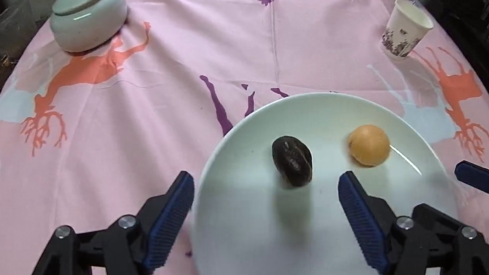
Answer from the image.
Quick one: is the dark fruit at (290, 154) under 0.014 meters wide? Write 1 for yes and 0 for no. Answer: 0
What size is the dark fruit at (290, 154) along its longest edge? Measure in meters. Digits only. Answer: 0.05
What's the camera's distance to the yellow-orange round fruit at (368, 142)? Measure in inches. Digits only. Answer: 8
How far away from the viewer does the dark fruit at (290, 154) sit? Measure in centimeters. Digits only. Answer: 20
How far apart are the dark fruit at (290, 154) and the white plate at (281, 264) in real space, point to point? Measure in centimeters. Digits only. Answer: 10
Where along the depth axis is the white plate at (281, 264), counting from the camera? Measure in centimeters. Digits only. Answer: 17
